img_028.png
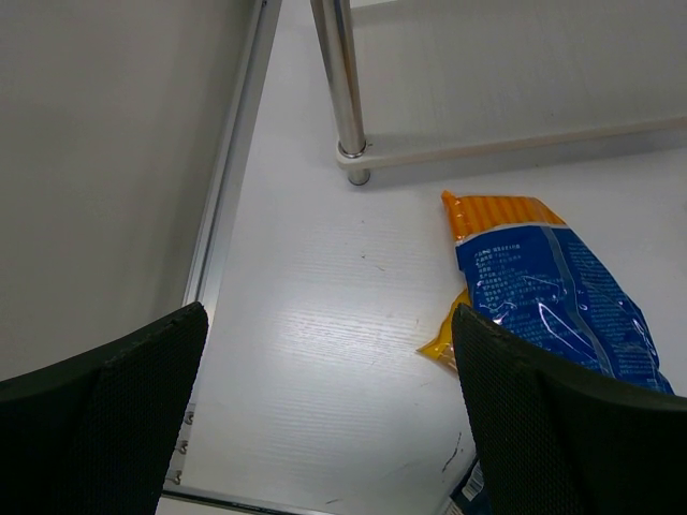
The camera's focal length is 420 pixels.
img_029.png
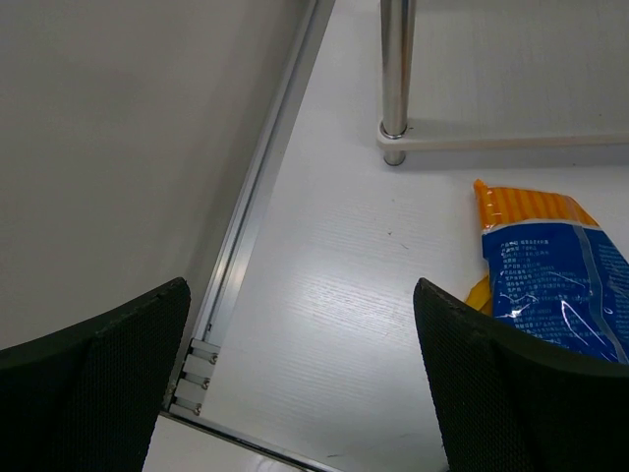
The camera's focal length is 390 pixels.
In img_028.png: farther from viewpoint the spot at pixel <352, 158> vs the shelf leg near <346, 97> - the spot at pixel <352, 158>
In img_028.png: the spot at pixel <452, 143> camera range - 16.4 in
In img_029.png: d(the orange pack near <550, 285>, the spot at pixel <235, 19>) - 17.6 in
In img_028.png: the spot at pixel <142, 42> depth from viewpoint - 16.3 in
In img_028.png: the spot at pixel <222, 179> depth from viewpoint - 20.3 in
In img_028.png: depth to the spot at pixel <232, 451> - 16.7 in
